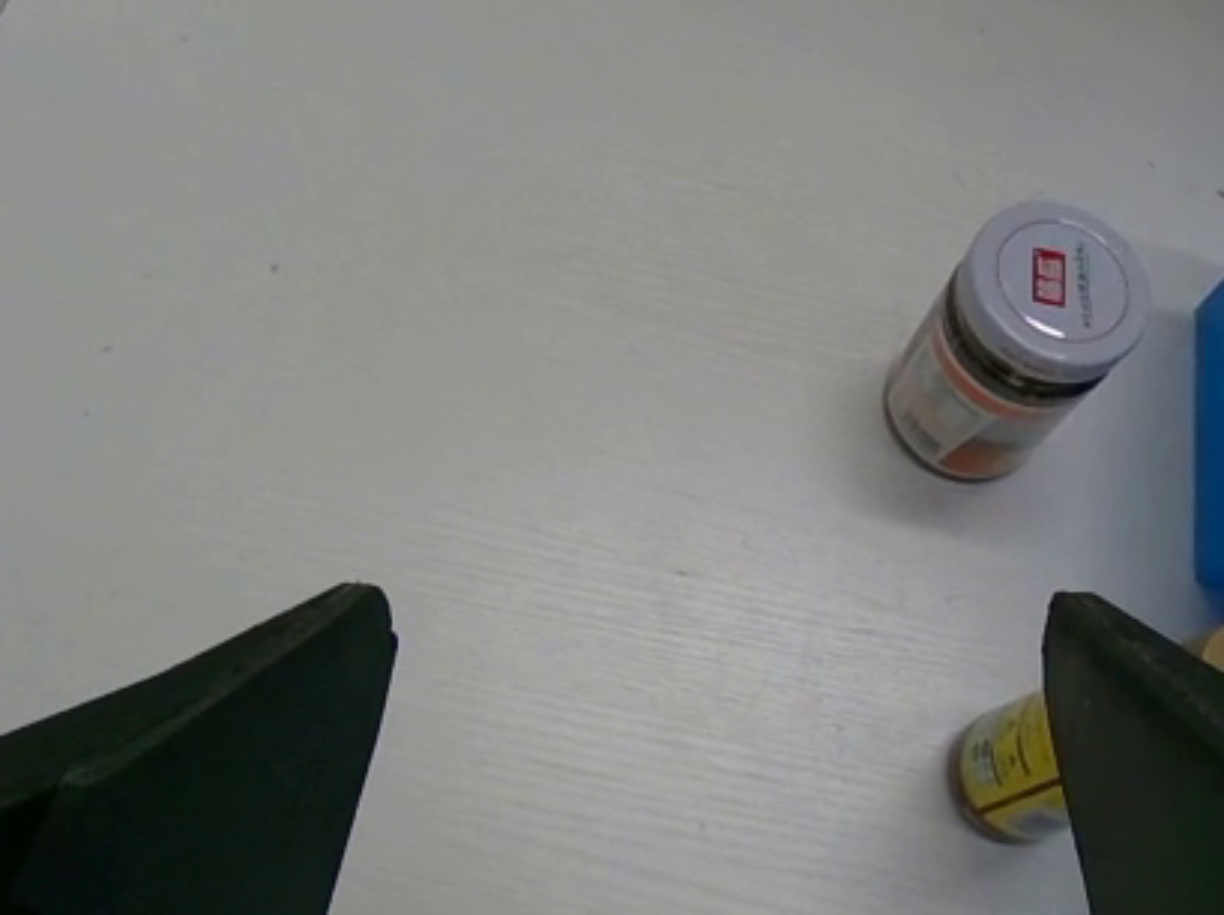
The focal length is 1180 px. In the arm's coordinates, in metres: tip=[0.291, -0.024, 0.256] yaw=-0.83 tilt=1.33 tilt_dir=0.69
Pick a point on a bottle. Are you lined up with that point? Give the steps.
Bottle: at (1016, 772)
Spot straight below the gripper: (569, 862)
Error right in the image ≈ 0.127 m
Error up in the image ≈ 0.023 m
Image right, in the arm's axes = (cos(yaw), sin(yaw)) = (cos(-0.83), sin(-0.83)) = (0.675, -0.738)
Image up, in the arm's axes = (-sin(yaw), cos(yaw)) = (0.738, 0.675)
Move = error right · image right + error up · image up = 0.127 · (0.675, -0.738) + 0.023 · (0.738, 0.675) = (0.103, -0.078) m
Goal = tip + move = (0.291, -0.024) + (0.103, -0.078) = (0.394, -0.102) m
Distance to move = √(0.103² + (-0.078)²) = 0.129 m
Lined up (within 0.02 m)? 0.129 ≥ 0.02, so no
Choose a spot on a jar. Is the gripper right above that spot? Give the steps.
Jar: at (1016, 339)
Spot straight below the gripper: (569, 862)
Error right in the image ≈ 0.119 m
Error up in the image ≈ 0.146 m
Image right, in the arm's axes = (cos(yaw), sin(yaw)) = (cos(-0.83), sin(-0.83)) = (0.675, -0.738)
Image up, in the arm's axes = (-sin(yaw), cos(yaw)) = (0.738, 0.675)
Move = error right · image right + error up · image up = 0.119 · (0.675, -0.738) + 0.146 · (0.738, 0.675) = (0.188, 0.011) m
Goal = tip + move = (0.291, -0.024) + (0.188, 0.011) = (0.479, -0.013) m
Distance to move = √(0.188² + 0.011²) = 0.188 m
Lined up (within 0.02 m)? 0.188 ≥ 0.02, so no
